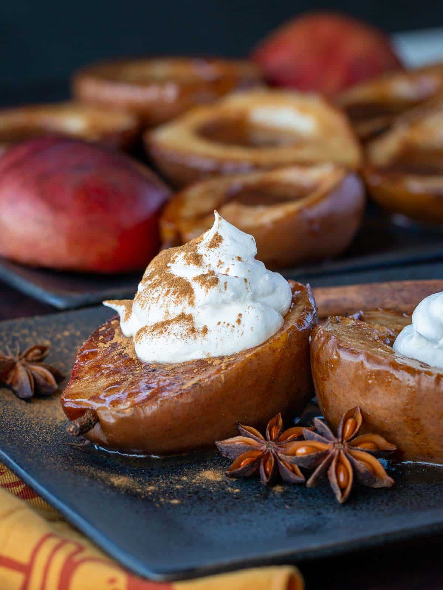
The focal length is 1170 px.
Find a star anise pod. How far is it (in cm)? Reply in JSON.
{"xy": [343, 455], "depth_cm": 32.8}
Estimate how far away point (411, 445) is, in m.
0.34
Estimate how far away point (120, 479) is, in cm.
33.6
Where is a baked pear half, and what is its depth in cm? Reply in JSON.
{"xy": [190, 388], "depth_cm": 33.8}
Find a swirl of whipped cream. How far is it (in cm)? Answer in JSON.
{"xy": [205, 299], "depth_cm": 34.8}
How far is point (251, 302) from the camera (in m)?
0.35
